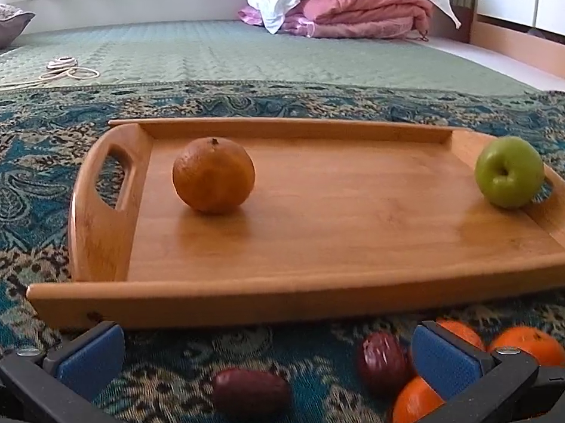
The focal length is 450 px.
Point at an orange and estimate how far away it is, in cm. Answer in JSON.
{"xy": [212, 176], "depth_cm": 26.7}
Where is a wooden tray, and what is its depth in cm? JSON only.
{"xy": [334, 252], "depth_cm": 26.1}
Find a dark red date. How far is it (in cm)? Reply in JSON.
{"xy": [251, 392], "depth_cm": 15.7}
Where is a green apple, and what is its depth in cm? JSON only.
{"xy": [508, 172], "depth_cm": 30.4}
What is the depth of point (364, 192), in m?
0.33
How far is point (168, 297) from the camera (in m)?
0.19
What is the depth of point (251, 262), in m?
0.25
